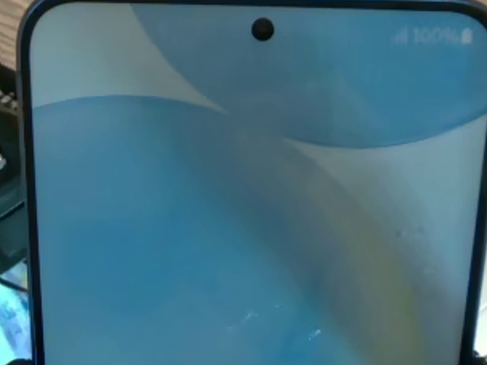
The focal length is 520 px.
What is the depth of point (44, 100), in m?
0.079
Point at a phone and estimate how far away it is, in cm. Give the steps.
Pixel: (261, 127)
Opposite edges: (31, 240), (486, 240)
Apparent size = 486 - 31 = 455 px
Real size: about 7.3 cm
Depth = focal length * real size / apparent size = 520 * 7.3 / 455 = 8.3 cm
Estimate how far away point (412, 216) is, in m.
0.082
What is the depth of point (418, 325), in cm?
8.6
